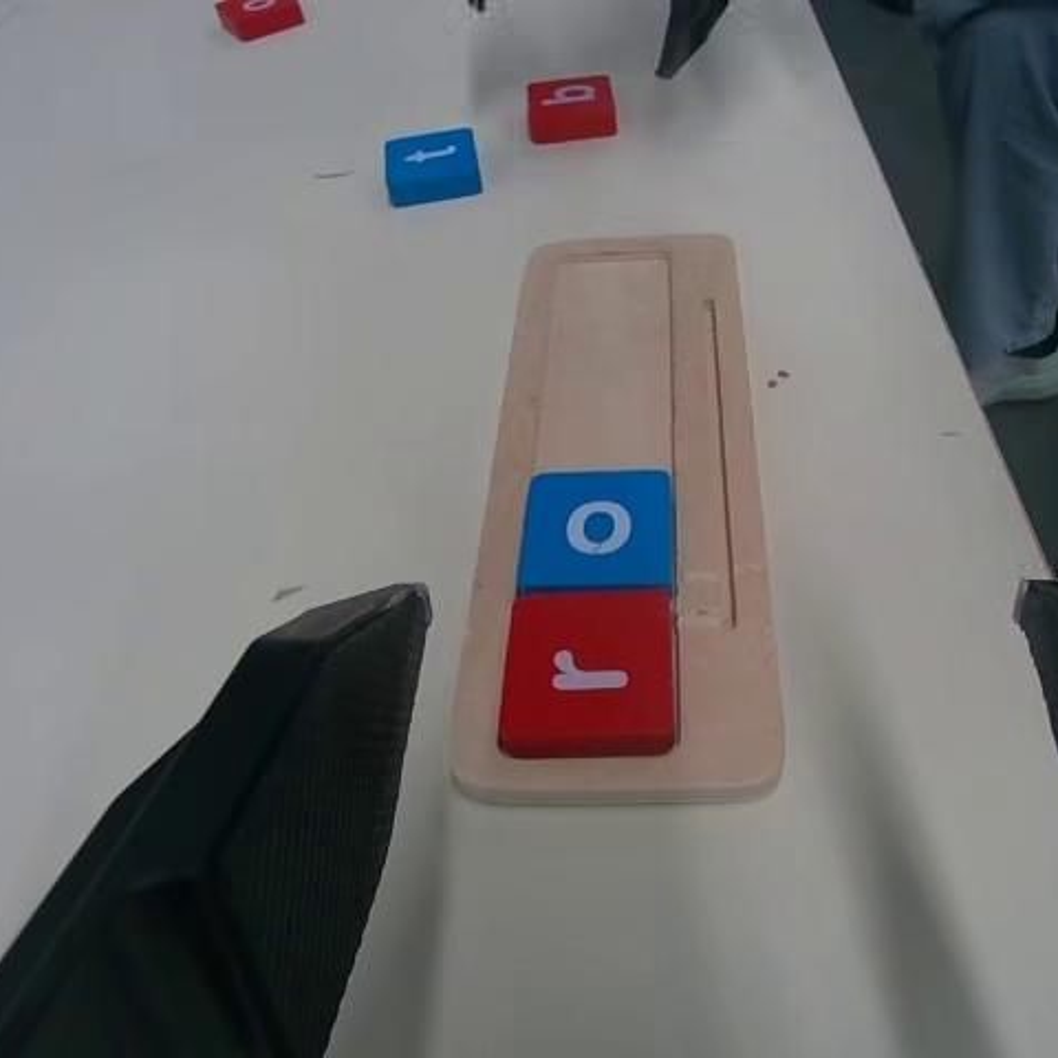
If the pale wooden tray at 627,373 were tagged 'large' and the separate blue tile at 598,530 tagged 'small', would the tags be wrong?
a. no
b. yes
a
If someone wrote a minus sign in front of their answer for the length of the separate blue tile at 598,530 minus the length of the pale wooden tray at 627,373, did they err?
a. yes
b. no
b
